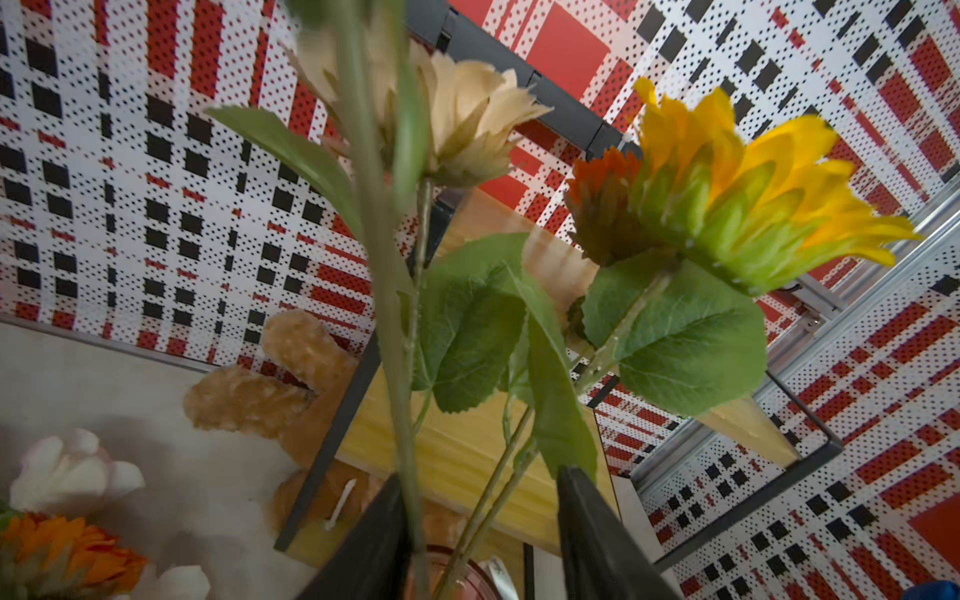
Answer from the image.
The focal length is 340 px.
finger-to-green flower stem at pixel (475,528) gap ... 118mm.
